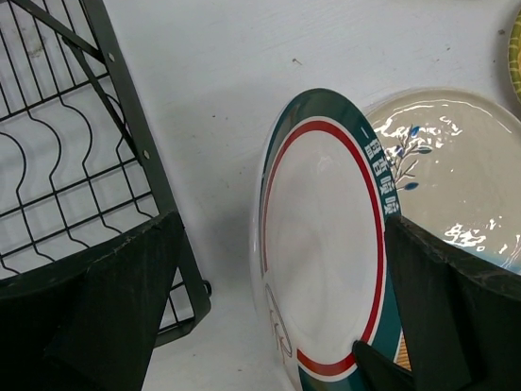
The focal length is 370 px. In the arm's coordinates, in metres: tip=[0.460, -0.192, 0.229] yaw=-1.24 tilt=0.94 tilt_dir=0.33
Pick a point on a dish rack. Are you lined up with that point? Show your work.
Dish rack: pixel (82, 176)
Where the gripper would land if it went straight down: (285, 215)
Error right in the picture ~ -0.204 m
Error up in the picture ~ 0.030 m
Picture right, in the arm's axes = (cos(yaw), sin(yaw)) = (cos(-1.24), sin(-1.24)) = (0.325, -0.946)
Picture up, in the arm's axes = (-sin(yaw), cos(yaw)) = (0.946, 0.325)
Move = error right * picture right + error up * picture up = -0.204 * (0.325, -0.946) + 0.030 * (0.946, 0.325) = (-0.038, 0.203) m
Goal = tip + move = (0.460, -0.192) + (-0.038, 0.203) = (0.422, 0.011) m
Length of the move = sqrt((-0.038)**2 + 0.203**2) = 0.207 m
Lined up (within 0.02 m)? 0.207 >= 0.02, so no
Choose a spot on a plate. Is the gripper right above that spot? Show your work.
Plate: pixel (466, 162)
Where the gripper would land if it went straight down: (285, 215)
Error right in the picture ~ 0.171 m
Error up in the picture ~ 0.045 m
Picture right, in the arm's axes = (cos(yaw), sin(yaw)) = (cos(-1.24), sin(-1.24)) = (0.325, -0.946)
Picture up, in the arm's axes = (-sin(yaw), cos(yaw)) = (0.946, 0.325)
Move = error right * picture right + error up * picture up = 0.171 * (0.325, -0.946) + 0.045 * (0.946, 0.325) = (0.098, -0.147) m
Goal = tip + move = (0.460, -0.192) + (0.098, -0.147) = (0.558, -0.339) m
Length of the move = sqrt(0.098**2 + (-0.147)**2) = 0.177 m
Lined up (within 0.02 m)? 0.177 >= 0.02, so no
